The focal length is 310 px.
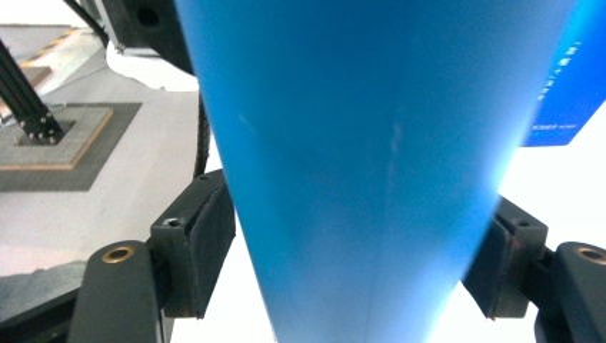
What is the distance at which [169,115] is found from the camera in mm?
1461

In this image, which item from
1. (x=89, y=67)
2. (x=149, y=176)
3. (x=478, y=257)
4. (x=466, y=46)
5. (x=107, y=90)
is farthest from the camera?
(x=89, y=67)

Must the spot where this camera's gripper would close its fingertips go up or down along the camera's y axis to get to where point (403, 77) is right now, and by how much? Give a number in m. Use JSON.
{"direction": "up", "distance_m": 0.021}

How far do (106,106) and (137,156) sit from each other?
1.502 feet

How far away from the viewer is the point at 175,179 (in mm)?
1157

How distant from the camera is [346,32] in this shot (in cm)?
4.4

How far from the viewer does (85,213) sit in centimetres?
104.1

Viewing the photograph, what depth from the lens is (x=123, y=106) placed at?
1500mm

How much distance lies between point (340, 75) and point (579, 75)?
0.339 metres

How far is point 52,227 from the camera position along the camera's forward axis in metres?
1.002

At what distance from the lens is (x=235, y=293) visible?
0.213 meters

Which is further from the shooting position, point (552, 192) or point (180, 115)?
point (180, 115)

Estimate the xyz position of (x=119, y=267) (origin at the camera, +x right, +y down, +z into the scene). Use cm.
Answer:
(-3.6, 1.9, 6.1)

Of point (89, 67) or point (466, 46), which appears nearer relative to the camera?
point (466, 46)

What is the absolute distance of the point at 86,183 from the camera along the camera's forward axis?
113.7cm

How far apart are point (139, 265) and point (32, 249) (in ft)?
3.979

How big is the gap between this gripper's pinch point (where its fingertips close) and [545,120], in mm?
312

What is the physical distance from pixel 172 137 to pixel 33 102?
540 mm

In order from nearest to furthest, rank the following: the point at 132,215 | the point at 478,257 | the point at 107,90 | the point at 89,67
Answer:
the point at 478,257 → the point at 132,215 → the point at 107,90 → the point at 89,67

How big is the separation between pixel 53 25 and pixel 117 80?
3.854 ft

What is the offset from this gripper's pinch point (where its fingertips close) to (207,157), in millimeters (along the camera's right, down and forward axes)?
(-105, -20, 204)

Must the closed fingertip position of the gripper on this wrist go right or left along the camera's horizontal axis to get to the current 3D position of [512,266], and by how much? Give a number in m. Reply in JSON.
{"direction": "right", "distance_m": 0.040}

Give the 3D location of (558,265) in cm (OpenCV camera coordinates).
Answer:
(5.3, 1.9, 6.4)

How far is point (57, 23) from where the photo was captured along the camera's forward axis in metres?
2.320

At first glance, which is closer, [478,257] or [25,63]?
[478,257]

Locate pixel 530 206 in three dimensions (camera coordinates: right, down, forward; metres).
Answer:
(0.202, 0.031, 0.272)
